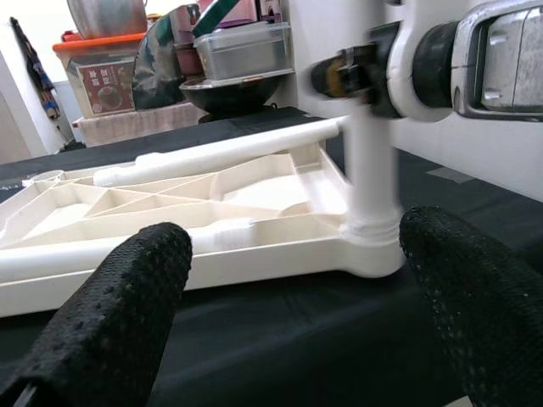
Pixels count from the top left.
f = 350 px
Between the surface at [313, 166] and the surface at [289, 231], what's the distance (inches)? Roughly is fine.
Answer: 9 in.
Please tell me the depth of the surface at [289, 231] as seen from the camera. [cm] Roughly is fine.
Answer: 30 cm.
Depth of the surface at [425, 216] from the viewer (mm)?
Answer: 90 mm.
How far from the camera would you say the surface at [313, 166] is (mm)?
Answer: 503 mm.
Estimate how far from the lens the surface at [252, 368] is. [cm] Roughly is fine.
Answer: 22 cm.
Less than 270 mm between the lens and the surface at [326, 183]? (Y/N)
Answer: N.
